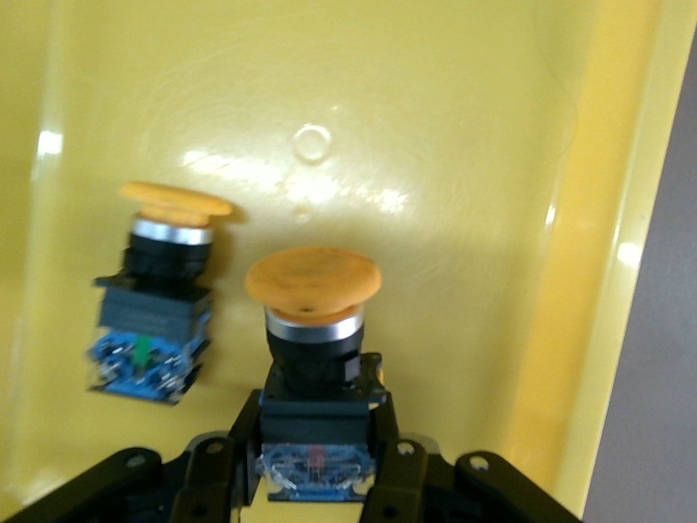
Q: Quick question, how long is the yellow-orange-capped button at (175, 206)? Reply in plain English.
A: It's 4 cm long.
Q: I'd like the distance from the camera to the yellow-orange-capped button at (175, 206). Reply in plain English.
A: Somewhere near 15 cm.
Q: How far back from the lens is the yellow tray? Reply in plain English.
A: About 18 cm from the camera.
